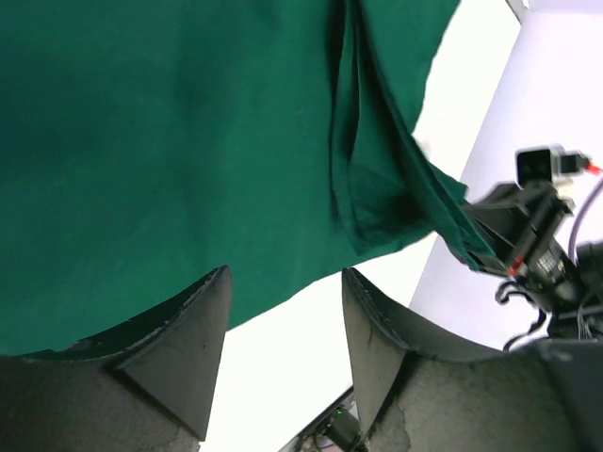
Along the viewing direction, how far away is pixel (380, 185)? (in cm) Roughly is fine. Answer in JSON.
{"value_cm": 35}
Judge whether pixel (330, 198) lies more than 20cm away from the camera. Answer in JSON.
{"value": true}
In this picture, how far from the camera is pixel (465, 321)? (in cm) Roughly is fine. Answer in JSON.
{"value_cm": 83}
Compared with pixel (491, 107), is pixel (540, 232) farther from the camera? Answer in JSON.
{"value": false}
Order pixel (208, 282) and pixel (406, 45) by distance to the camera: which is closest? Answer in JSON.
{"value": "pixel (208, 282)"}
